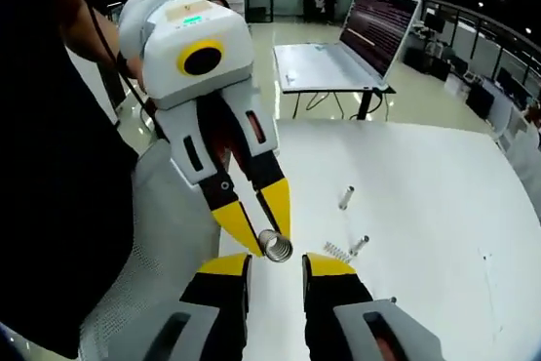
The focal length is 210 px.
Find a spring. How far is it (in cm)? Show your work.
Position in the image: (276, 244)
Edges: (258, 235), (290, 257)
Span in pixels = sqrt((290 - 258)**2 + (257 - 235)**2) = 39 px
Actual span ~ 2.7 cm
Depth = focal length * actual span / span in pixels = 210 * 2.7 / 39 = 14.5 cm
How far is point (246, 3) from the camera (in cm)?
458.9
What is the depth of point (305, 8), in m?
4.42
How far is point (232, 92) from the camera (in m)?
0.15
